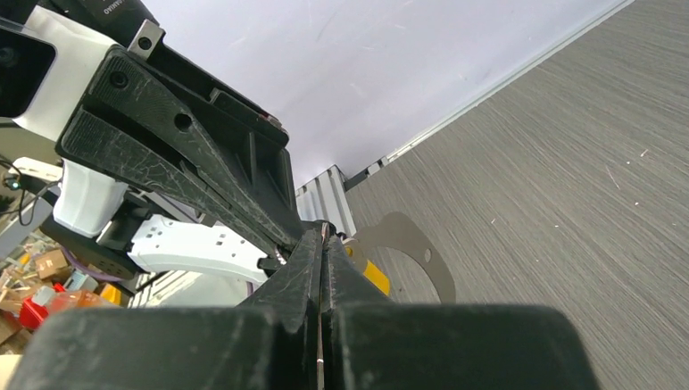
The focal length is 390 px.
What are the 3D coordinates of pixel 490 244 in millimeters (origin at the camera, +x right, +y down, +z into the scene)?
(168, 58, 450)

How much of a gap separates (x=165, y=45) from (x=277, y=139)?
0.241ft

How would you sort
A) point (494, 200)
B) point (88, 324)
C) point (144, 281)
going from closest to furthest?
point (88, 324) < point (494, 200) < point (144, 281)

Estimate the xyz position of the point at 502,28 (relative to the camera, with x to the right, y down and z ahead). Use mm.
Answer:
(265, -280, 655)

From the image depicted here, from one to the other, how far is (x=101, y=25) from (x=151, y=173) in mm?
100

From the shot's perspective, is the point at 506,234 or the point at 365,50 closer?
the point at 506,234

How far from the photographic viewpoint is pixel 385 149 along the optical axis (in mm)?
752

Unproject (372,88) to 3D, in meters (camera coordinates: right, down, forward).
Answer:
(0.048, -0.185, 0.676)

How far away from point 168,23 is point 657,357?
0.68 meters

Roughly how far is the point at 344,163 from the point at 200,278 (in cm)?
36.7

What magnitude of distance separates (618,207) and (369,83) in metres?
0.41

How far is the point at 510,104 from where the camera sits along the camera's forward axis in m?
0.58

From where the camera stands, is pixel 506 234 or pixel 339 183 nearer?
pixel 506 234

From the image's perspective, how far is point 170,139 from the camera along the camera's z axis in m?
0.17

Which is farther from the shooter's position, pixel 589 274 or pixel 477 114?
pixel 477 114

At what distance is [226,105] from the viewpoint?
0.20 metres

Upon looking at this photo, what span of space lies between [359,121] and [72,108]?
1.862ft

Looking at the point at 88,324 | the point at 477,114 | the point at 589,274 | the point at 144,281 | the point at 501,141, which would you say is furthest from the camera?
the point at 144,281

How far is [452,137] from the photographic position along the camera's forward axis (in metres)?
0.61

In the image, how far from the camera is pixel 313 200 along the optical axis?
0.71 meters

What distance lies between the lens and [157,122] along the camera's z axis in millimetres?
170

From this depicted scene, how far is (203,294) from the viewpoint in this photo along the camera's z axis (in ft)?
2.36

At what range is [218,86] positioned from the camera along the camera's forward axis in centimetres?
20.6
